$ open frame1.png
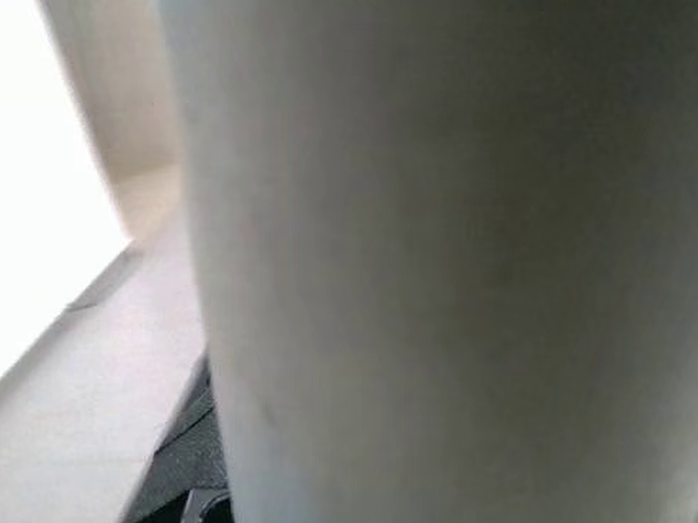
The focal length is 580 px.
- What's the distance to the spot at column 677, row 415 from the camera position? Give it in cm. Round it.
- 5 cm.
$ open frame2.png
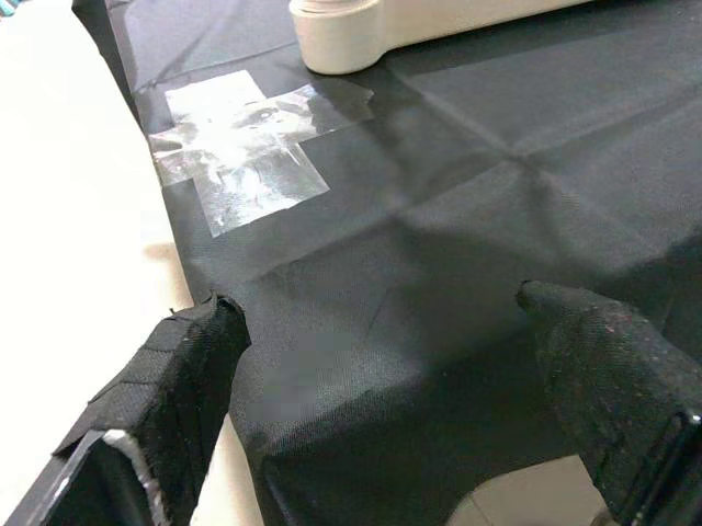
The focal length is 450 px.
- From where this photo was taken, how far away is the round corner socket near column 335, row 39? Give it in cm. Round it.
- 30 cm.
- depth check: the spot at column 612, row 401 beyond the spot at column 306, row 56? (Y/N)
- N.
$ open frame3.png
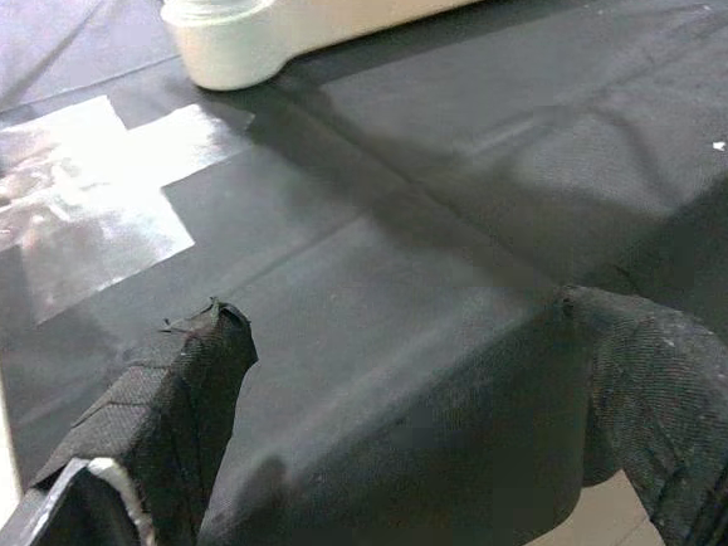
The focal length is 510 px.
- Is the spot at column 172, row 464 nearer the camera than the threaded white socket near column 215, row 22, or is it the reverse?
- The spot at column 172, row 464.
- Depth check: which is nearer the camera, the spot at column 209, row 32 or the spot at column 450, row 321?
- The spot at column 450, row 321.
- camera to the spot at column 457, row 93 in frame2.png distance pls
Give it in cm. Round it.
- 29 cm.
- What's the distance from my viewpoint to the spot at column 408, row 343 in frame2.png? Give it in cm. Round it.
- 17 cm.
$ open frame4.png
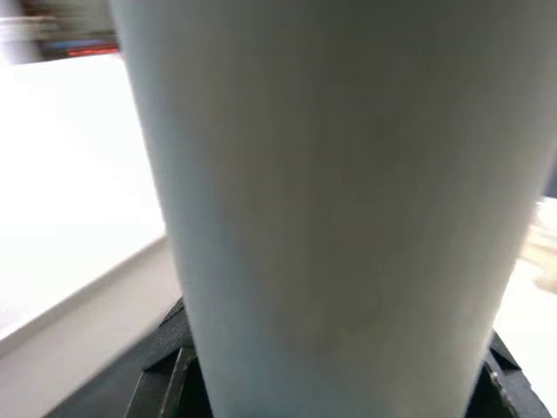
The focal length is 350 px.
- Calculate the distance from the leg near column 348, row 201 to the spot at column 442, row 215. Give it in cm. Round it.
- 1 cm.
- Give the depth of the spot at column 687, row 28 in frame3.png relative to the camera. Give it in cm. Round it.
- 33 cm.
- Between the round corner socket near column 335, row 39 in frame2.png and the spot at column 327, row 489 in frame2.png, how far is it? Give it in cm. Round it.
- 27 cm.
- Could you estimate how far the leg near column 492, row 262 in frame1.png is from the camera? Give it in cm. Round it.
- 4 cm.
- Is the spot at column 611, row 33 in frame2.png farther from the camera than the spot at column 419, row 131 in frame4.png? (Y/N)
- Y.
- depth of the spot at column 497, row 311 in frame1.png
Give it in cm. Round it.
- 4 cm.
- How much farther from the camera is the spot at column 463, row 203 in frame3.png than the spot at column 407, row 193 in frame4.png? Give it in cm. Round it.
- 20 cm.
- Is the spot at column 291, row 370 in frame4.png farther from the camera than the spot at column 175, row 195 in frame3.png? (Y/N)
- N.
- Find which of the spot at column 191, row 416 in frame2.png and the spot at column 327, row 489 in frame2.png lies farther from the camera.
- The spot at column 327, row 489 in frame2.png.
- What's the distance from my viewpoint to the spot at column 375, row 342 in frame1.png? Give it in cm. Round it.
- 5 cm.
